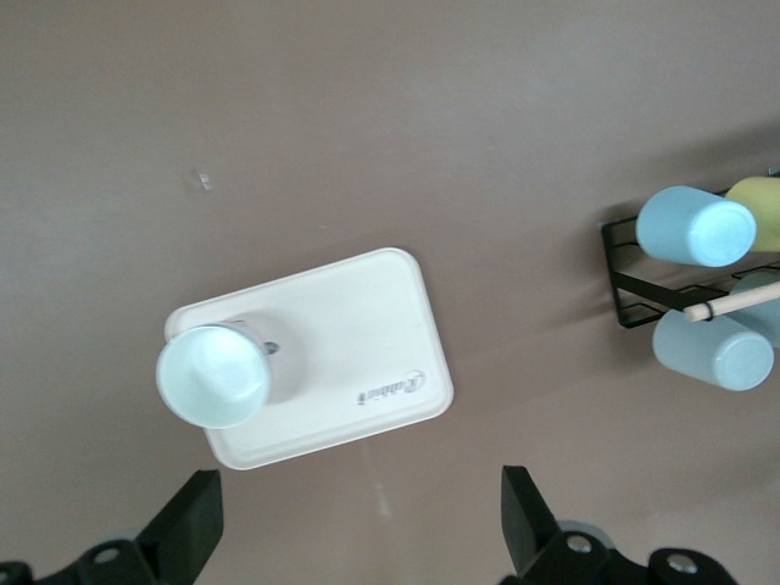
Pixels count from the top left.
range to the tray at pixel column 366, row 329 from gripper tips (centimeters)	40.5
